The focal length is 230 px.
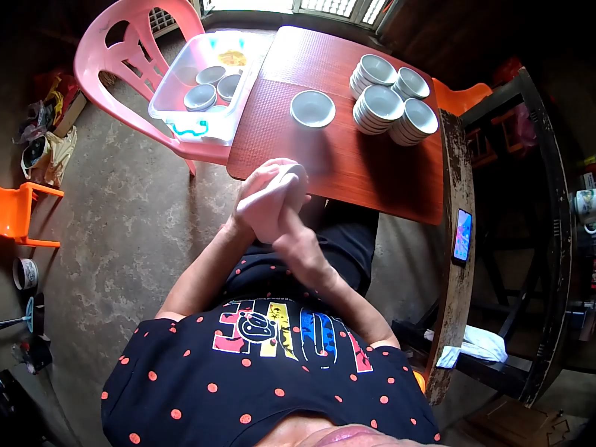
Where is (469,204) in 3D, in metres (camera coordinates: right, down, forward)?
(0.584, -0.064, 0.620)

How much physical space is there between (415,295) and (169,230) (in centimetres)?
128.9

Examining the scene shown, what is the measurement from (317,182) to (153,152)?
3.216ft

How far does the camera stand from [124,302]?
0.865 metres

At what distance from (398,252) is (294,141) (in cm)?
87.7

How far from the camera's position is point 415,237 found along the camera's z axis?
114.4 cm

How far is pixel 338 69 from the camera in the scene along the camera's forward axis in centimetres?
55.9

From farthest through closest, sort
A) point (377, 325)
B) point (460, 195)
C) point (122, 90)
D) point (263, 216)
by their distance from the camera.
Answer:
point (122, 90), point (460, 195), point (377, 325), point (263, 216)

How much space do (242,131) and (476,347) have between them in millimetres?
966

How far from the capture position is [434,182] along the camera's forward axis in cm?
55.9

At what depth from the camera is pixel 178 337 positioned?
209 millimetres

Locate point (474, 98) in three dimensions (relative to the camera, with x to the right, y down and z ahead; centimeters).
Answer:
(98.2, -69.3, 84.7)

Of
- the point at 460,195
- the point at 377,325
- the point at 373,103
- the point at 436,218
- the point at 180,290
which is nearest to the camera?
the point at 180,290

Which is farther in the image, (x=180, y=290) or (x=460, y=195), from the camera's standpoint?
(x=460, y=195)

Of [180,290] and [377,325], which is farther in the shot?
[377,325]

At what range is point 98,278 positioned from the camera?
842mm

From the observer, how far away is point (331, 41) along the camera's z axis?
0.562 meters

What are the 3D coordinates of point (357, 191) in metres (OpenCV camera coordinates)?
(0.139, -0.073, 0.519)

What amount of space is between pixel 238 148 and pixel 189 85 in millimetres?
332

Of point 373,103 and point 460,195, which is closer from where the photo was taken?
point 373,103

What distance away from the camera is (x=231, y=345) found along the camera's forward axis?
8.72 inches

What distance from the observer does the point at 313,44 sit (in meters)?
0.557

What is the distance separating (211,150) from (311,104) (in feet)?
1.067
